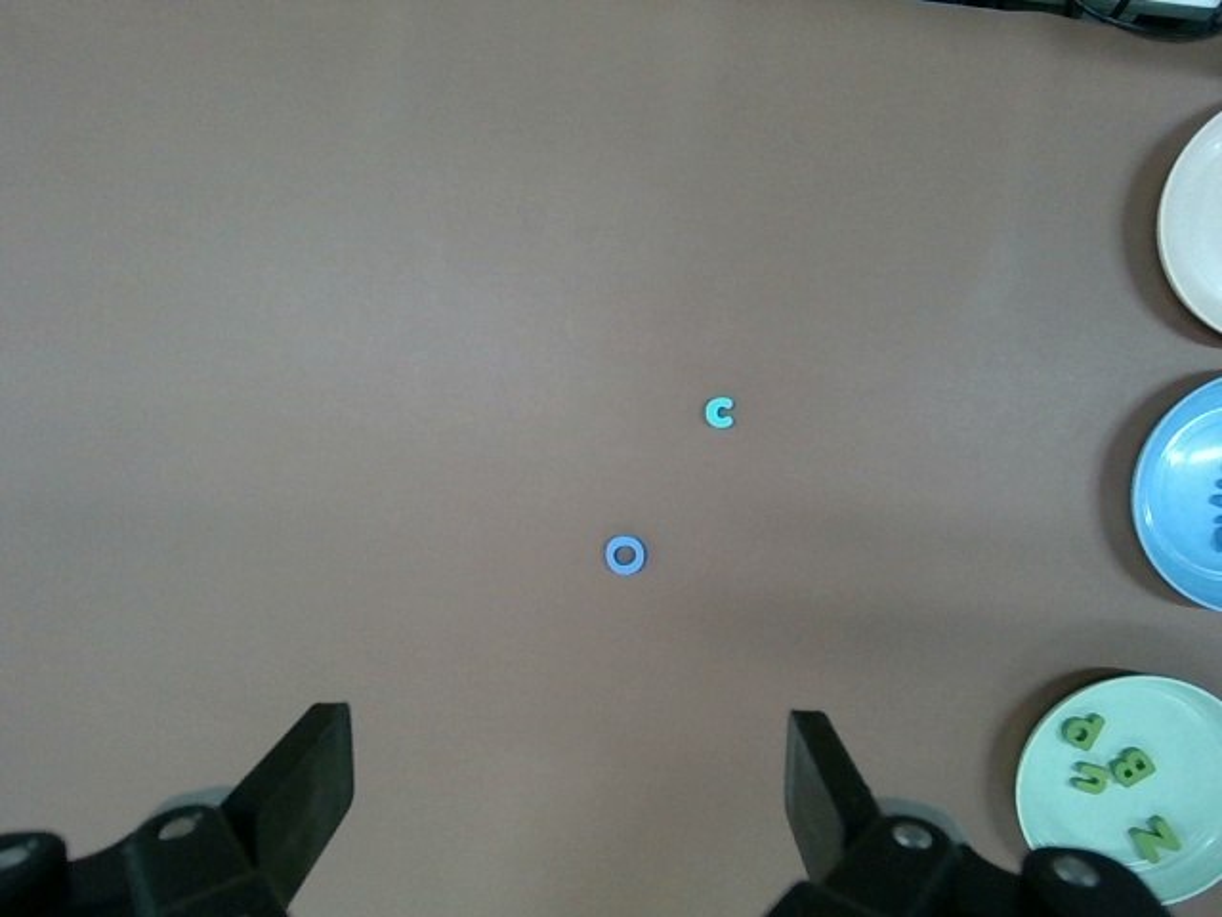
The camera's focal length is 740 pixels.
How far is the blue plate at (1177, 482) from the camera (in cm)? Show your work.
Real span ≈ 14.9 cm
Opposite edges: (1177, 405), (1177, 589)
Span in the image = 589 - 405 = 184 px
Depth = focal length × real span / span in the image = 740 × 14.9 / 184 = 59.9 cm
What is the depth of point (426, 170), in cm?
61.5
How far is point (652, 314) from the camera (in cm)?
61.7
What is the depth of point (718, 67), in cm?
60.0
